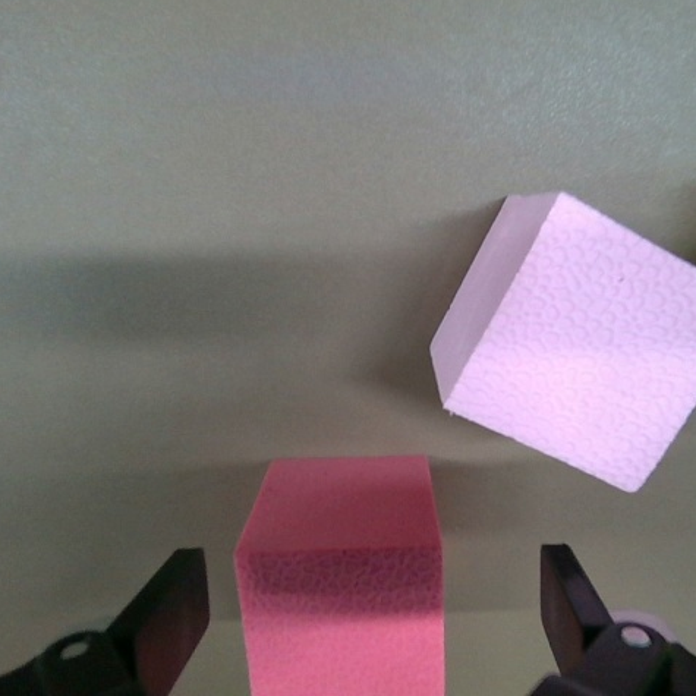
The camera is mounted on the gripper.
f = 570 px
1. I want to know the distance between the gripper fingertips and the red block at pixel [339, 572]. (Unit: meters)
0.011 meters
